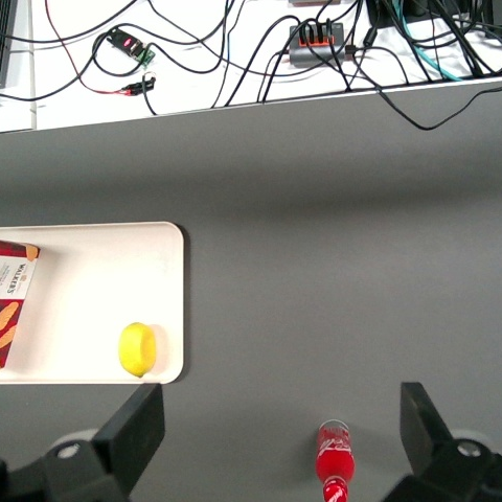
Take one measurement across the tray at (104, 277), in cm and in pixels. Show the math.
Physical size ~ 27.0 cm
Edges: (77, 224), (78, 383)
Size in pixels = sqrt((78 - 77)**2 + (383 - 224)**2) = 159 px
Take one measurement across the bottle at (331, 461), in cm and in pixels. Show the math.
Physical size ~ 4.8 cm
Edges: (316, 461), (354, 461)
Size in pixels = 354 - 316 = 38 px
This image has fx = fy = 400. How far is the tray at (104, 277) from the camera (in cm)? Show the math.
Depth = focal length * physical size / size in pixels = 400 * 27.0 / 159 = 67.9 cm
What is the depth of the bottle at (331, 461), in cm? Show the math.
Depth = focal length * physical size / size in pixels = 400 * 4.8 / 38 = 50.5 cm
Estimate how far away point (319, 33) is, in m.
0.680
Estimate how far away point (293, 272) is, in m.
0.663
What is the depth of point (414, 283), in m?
0.649
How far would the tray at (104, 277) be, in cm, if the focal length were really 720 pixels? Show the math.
Depth = focal length * physical size / size in pixels = 720 * 27.0 / 159 = 122.3 cm
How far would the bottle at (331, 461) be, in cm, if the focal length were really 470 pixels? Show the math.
Depth = focal length * physical size / size in pixels = 470 * 4.8 / 38 = 59.4 cm
